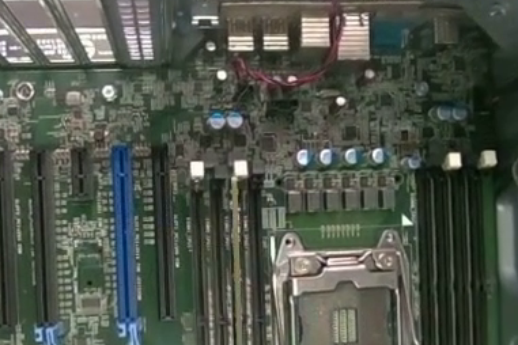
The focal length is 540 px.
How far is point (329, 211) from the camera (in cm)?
29.2
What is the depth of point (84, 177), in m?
0.274
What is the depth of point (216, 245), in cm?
28.5
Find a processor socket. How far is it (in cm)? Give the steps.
Position in the image: (346, 341)
Endpoints: (278, 327), (412, 321)
Apparent size = √((412 − 278)² + (327 − 321)²) = 134 px
True size ≈ 7.5 cm
Depth = focal length × true size / apparent size = 540 × 7.5 / 134 = 30.2 cm
